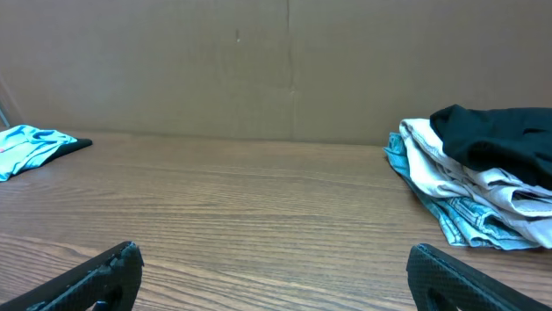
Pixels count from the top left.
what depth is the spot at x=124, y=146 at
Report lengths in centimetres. ~66.9 centimetres
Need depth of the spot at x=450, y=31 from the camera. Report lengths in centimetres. ~47.9 centimetres
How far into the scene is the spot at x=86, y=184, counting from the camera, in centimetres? ~51.2 centimetres
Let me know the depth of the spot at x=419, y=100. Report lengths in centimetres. ~54.7 centimetres
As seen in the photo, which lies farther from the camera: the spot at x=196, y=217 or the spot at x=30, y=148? the spot at x=30, y=148
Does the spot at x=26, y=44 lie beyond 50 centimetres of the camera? yes
